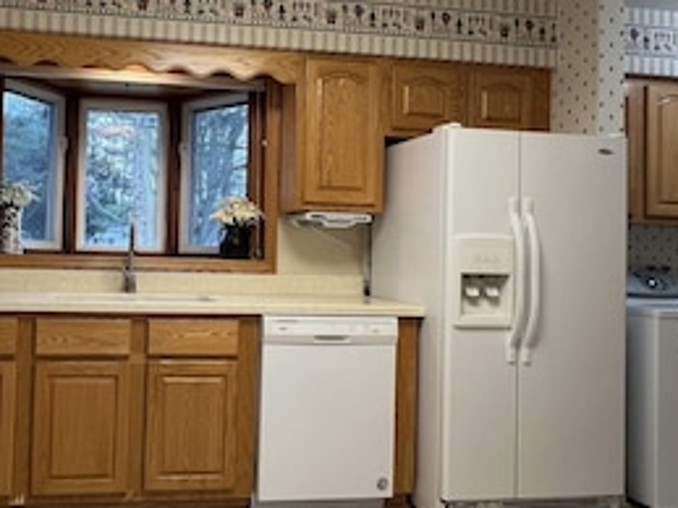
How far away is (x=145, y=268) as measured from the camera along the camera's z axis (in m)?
3.44

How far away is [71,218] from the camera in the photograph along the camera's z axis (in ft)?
11.2

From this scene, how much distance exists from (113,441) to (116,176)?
1.35 metres

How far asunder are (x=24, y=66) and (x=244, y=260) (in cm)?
141

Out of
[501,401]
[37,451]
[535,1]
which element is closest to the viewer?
[37,451]

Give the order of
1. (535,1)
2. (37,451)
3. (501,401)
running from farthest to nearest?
1. (535,1)
2. (501,401)
3. (37,451)

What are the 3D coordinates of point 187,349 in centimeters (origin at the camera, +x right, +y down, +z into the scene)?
(-65, 40, 299)

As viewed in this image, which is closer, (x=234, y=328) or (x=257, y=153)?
(x=234, y=328)

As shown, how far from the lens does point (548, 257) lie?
333cm

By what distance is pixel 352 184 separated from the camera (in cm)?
356

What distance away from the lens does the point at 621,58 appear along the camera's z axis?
3689 mm

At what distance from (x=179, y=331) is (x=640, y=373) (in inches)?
82.7

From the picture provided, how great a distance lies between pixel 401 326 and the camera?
10.9ft

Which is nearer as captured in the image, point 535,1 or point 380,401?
point 380,401

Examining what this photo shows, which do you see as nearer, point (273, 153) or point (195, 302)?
point (195, 302)

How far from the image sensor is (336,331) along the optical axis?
125 inches

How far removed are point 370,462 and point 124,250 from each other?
4.99 ft

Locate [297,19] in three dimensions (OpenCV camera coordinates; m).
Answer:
(-0.23, -1.12, 3.48)

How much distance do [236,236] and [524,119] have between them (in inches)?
61.4

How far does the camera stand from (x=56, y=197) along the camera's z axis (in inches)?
134

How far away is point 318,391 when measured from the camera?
315cm

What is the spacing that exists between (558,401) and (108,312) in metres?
1.93

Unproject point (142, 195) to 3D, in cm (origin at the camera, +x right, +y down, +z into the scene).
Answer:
(-102, -30, 360)
